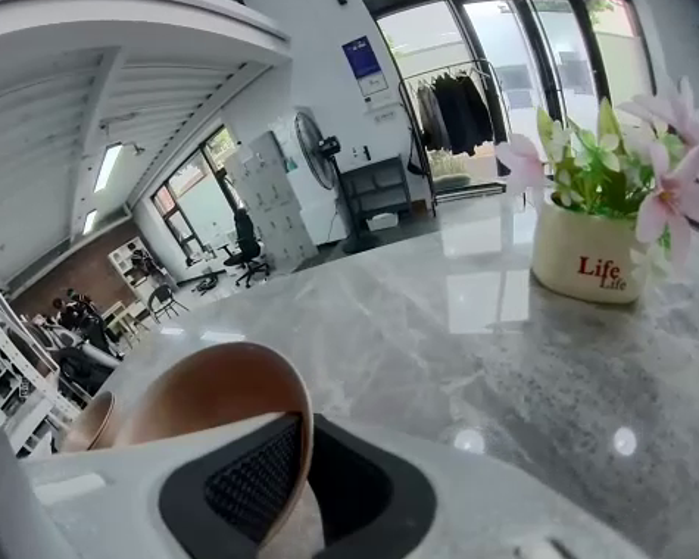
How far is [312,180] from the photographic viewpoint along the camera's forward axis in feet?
8.519

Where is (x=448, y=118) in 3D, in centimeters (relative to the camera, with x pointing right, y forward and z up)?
(104.5, 203.2, 163.5)

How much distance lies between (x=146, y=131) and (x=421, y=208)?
409.6cm

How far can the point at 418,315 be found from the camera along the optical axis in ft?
0.752

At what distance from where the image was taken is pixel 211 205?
4065mm

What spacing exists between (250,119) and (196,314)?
349.0 centimetres

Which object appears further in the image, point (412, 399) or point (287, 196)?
point (287, 196)

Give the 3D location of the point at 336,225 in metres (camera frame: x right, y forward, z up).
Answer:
(-0.156, 2.791, 0.674)

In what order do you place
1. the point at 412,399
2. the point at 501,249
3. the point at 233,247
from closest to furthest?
1. the point at 412,399
2. the point at 501,249
3. the point at 233,247

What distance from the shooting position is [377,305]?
0.264 meters

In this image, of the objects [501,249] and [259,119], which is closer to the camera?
[501,249]

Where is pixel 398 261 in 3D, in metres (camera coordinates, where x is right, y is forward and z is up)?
(0.073, 0.340, 0.028)

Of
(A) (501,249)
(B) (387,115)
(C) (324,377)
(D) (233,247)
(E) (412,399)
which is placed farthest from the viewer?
(D) (233,247)

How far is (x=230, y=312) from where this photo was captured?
371 millimetres

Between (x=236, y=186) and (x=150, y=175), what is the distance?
9.413ft

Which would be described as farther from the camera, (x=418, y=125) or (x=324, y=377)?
(x=418, y=125)

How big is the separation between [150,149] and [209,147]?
109.9cm

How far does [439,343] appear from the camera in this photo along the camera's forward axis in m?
0.192

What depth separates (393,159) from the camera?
2.541 m

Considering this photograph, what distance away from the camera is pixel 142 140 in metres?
2.321

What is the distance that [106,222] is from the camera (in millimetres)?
3502

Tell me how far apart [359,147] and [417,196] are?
929mm

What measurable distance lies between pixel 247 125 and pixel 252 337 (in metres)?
3.677
